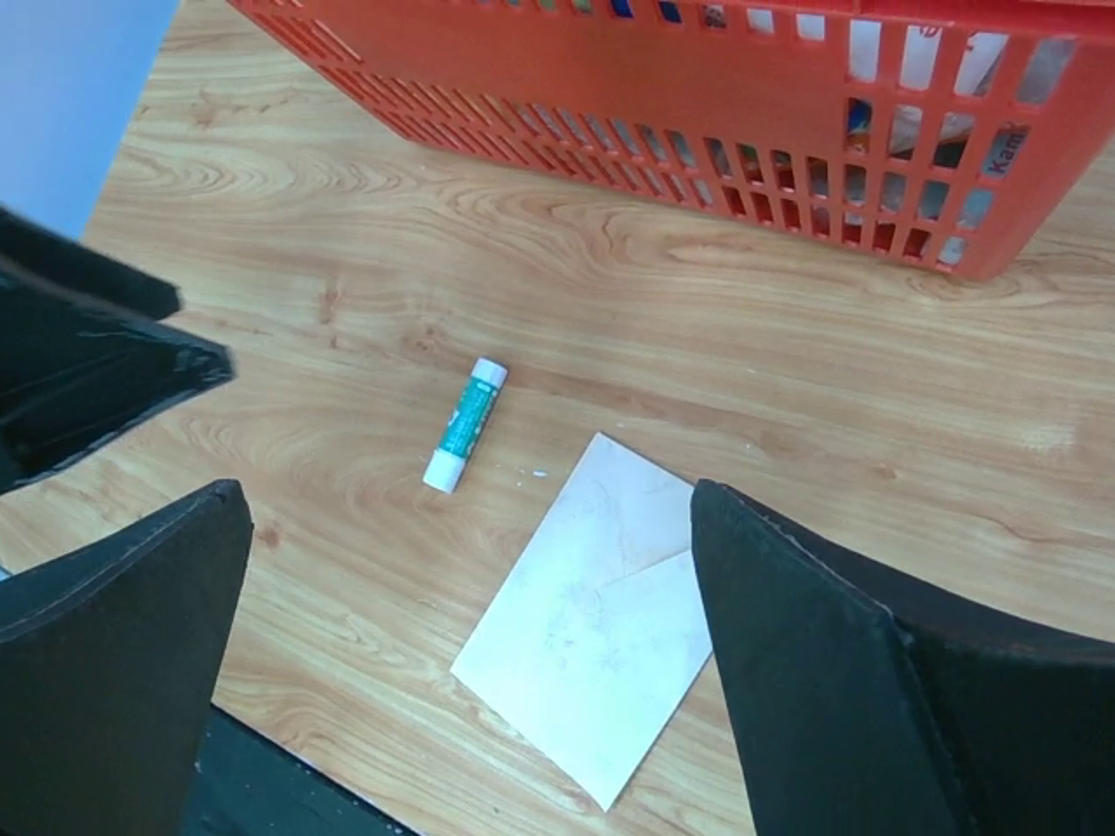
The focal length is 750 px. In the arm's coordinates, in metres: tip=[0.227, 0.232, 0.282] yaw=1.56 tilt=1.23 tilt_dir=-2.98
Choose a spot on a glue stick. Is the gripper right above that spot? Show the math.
Glue stick: pixel (488, 375)
Going straight down, the gripper lands at: (697, 596)
Gap right in the image ≈ -0.105 m
Gap up in the image ≈ 0.131 m
Image right, in the arm's axes = (cos(yaw), sin(yaw)) = (cos(1.56), sin(1.56)) = (0.011, 1.000)
Image up, in the arm's axes = (-sin(yaw), cos(yaw)) = (-1.000, 0.011)
Move = gap right · image right + gap up · image up = -0.105 · (0.011, 1.000) + 0.131 · (-1.000, 0.011) = (-0.132, -0.104) m
New position = tip + move = (0.227, 0.232) + (-0.132, -0.104) = (0.095, 0.128) m
Length of the move = √((-0.132)² + (-0.104)²) = 0.168 m
Lined up (within 0.02 m)? 0.168 ≥ 0.02, so no
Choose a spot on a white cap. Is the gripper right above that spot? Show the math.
White cap: pixel (446, 465)
Going straight down, the gripper lands at: (697, 596)
Gap right in the image ≈ -0.134 m
Gap up in the image ≈ 0.080 m
Image right, in the arm's axes = (cos(yaw), sin(yaw)) = (cos(1.56), sin(1.56)) = (0.011, 1.000)
Image up, in the arm's axes = (-sin(yaw), cos(yaw)) = (-1.000, 0.011)
Move = gap right · image right + gap up · image up = -0.134 · (0.011, 1.000) + 0.080 · (-1.000, 0.011) = (-0.081, -0.133) m
New position = tip + move = (0.227, 0.232) + (-0.081, -0.133) = (0.146, 0.099) m
Length of the move = √((-0.081)² + (-0.133)²) = 0.156 m
Lined up (within 0.02 m)? 0.156 ≥ 0.02, so no
